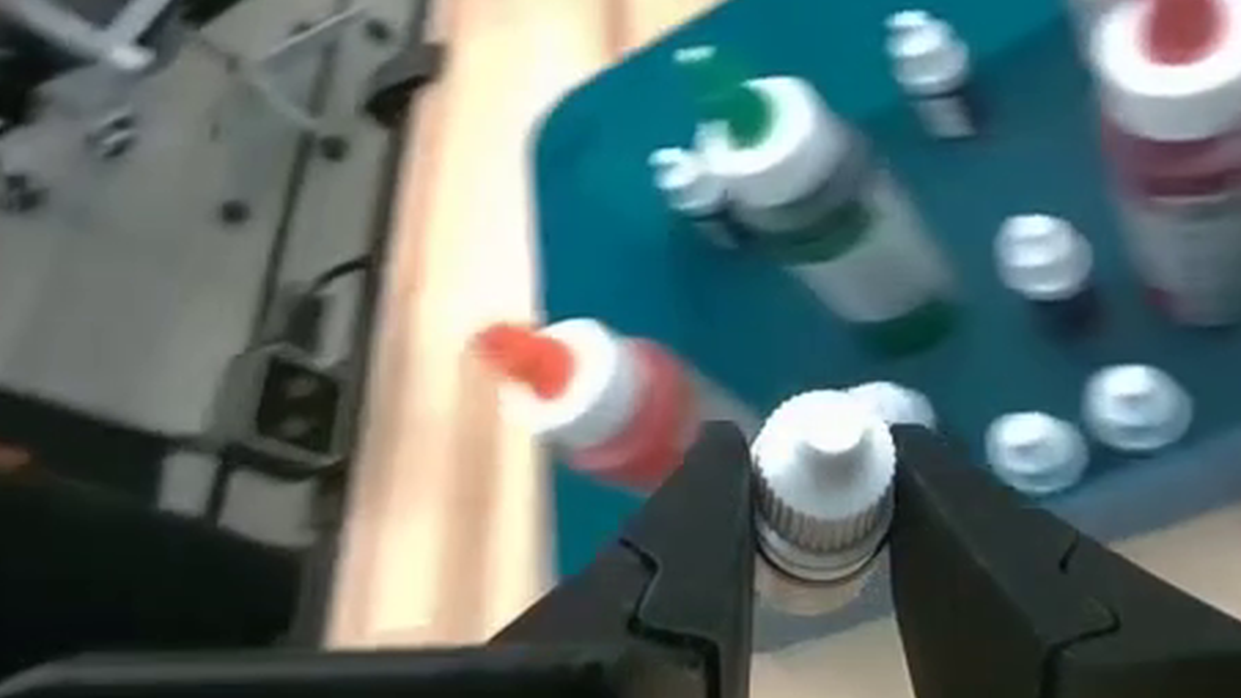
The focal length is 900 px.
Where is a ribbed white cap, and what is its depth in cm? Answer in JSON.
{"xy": [822, 449], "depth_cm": 8.7}
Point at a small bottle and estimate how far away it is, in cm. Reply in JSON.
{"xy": [1187, 42], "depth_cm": 15.5}
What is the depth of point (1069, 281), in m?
0.223
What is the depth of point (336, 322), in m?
0.410
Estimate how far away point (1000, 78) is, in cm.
29.7
